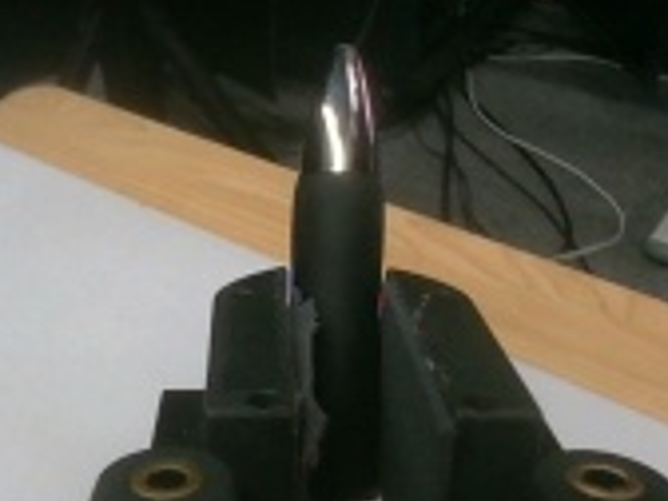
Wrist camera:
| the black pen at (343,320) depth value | 94 mm |
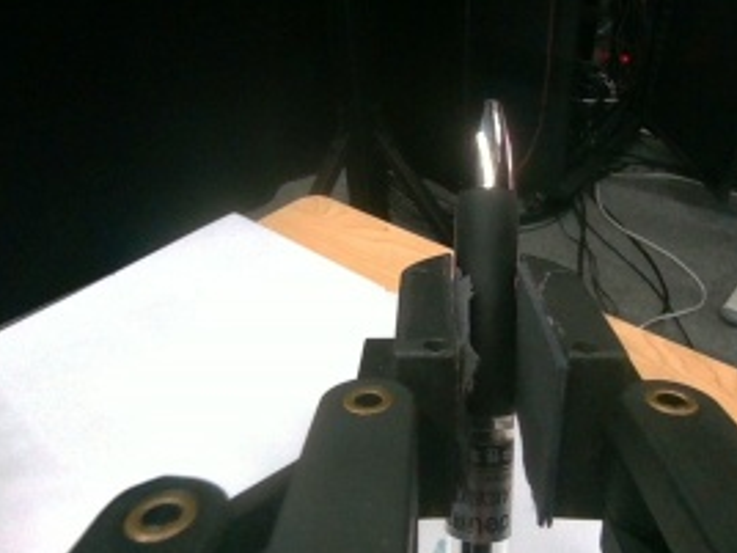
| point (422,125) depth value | 1554 mm |
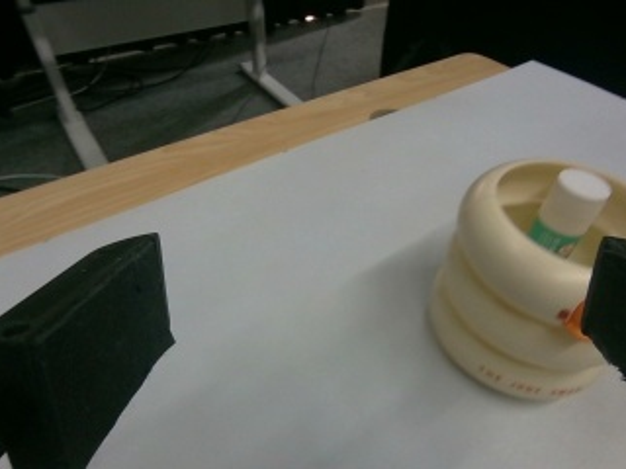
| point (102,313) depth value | 63 mm |
